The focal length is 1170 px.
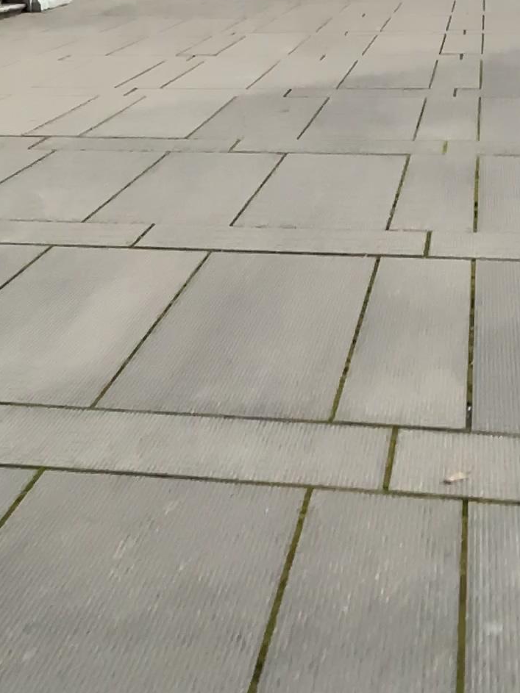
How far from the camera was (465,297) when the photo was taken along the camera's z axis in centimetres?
453

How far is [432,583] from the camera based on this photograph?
269 centimetres

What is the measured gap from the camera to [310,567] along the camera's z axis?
276 centimetres

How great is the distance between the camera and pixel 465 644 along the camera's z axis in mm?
2485

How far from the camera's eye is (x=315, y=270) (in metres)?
4.85

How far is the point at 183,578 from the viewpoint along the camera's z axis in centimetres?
272

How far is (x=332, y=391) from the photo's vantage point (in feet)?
12.2

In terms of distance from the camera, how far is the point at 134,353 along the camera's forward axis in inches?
159

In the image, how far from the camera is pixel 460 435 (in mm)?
3420
